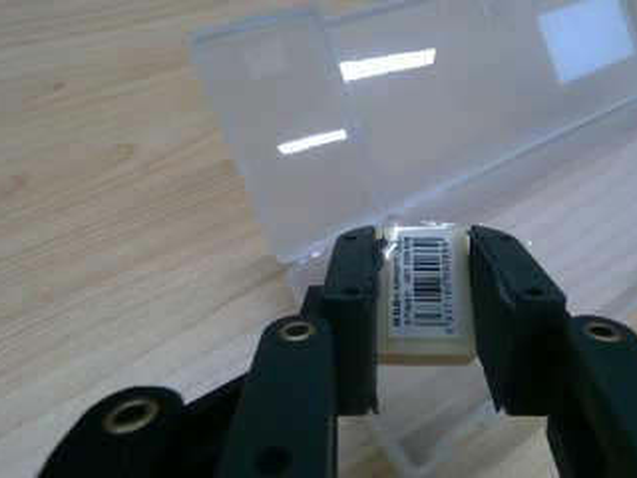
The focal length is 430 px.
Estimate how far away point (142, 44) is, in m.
0.244
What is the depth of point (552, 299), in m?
0.074
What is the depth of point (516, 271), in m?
0.083
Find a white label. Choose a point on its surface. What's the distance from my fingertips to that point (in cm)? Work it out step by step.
Where the fingertips would meet: pixel (417, 267), depth ≈ 11.4 cm
White label: pixel (423, 257), depth ≈ 10.6 cm
Forward = object depth − fingertip depth = 10.6 − 11.4 = -0.8 cm
Right of the fingertips ≈ 0.1 cm
Down from the fingertips ≈ -0.3 cm
Straight-line distance = √(forward² + right² + down²) = √((-0.8)² + 0.1² + (-0.3)²) = 0.9 cm
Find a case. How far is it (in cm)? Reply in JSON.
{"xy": [462, 112], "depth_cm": 17.1}
